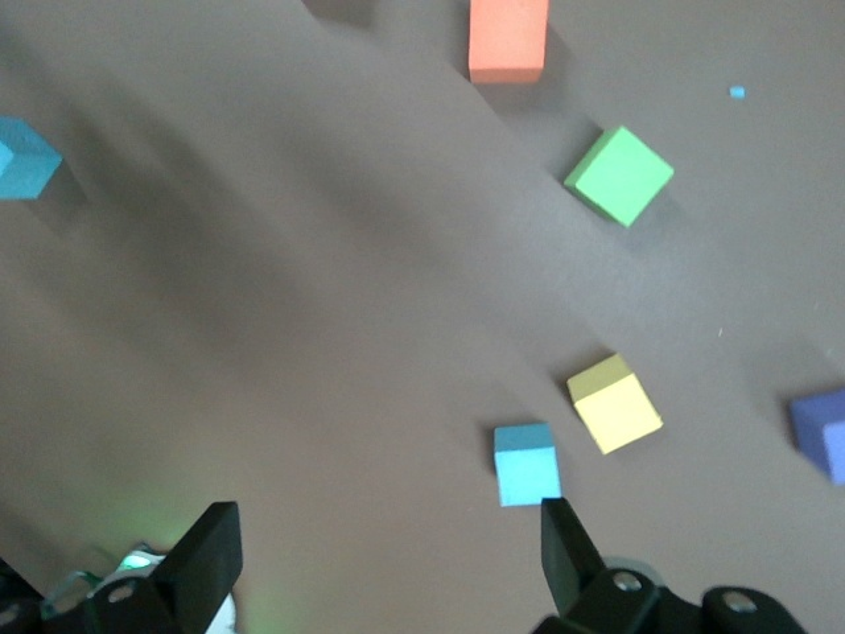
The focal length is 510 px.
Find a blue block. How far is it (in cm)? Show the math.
Pixel: (31, 161)
Edge pixels: (31, 127), (31, 198)
Span in the image = 198 − 127 = 71 px
Actual span ≈ 7.6 cm
Distance from the camera = focal length × actual span ÷ span in the image = 510 × 7.6 ÷ 71 = 54.6 cm
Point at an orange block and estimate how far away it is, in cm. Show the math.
Pixel: (506, 27)
Edge pixels: (470, 41), (544, 41)
Span in the image = 544 − 470 = 74 px
Actual span ≈ 6.1 cm
Distance from the camera = focal length × actual span ÷ span in the image = 510 × 6.1 ÷ 74 = 42.0 cm
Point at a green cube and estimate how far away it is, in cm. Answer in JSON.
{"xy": [621, 175], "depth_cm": 43.1}
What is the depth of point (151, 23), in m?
0.512
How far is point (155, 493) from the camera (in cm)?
64.9
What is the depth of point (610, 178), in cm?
43.3
